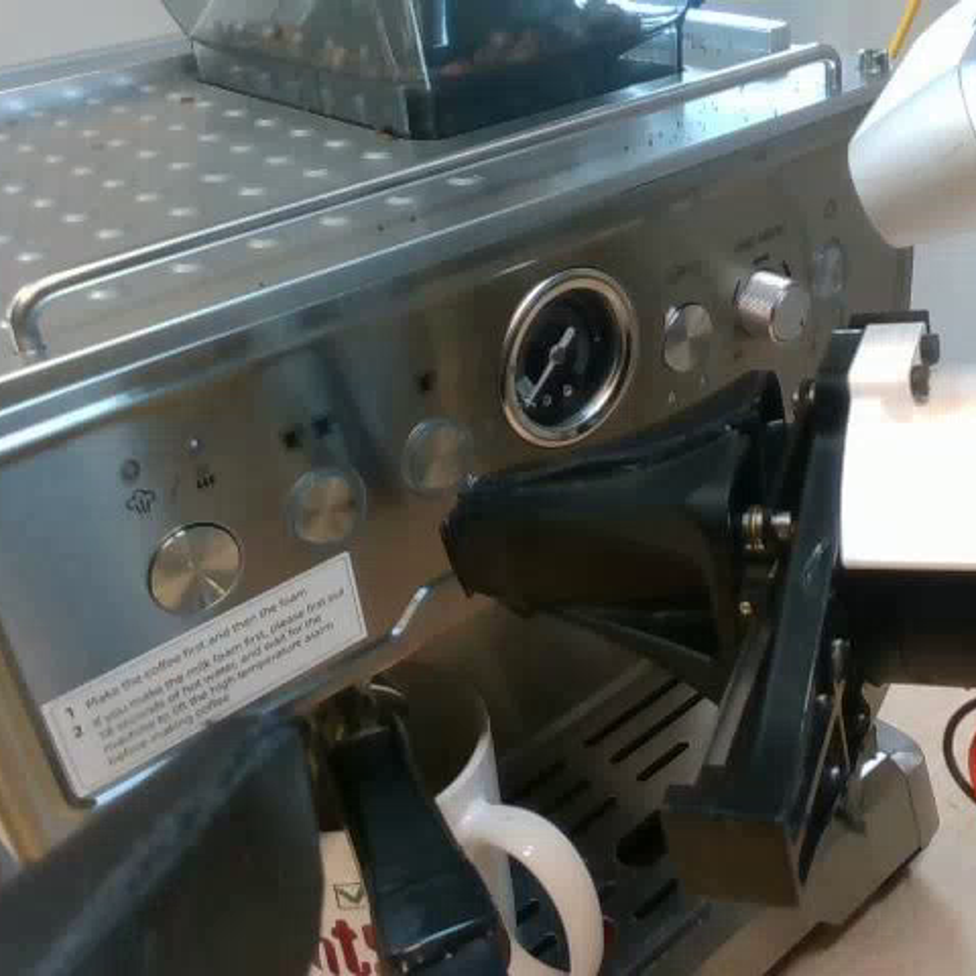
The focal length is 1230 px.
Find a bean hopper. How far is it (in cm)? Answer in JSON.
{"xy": [423, 53], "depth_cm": 31.8}
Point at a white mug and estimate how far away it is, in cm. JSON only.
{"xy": [521, 855], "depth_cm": 36.2}
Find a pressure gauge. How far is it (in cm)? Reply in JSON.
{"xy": [568, 358], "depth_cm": 30.7}
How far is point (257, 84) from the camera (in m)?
0.380
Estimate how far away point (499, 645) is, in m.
0.476
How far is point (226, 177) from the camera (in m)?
0.306
